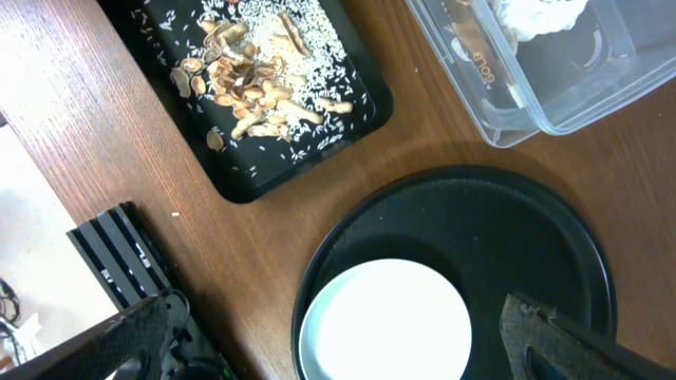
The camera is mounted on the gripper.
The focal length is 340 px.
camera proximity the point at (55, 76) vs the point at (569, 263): The point at (55, 76).
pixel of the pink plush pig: No pink plush pig in this image.
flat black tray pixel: (359, 116)
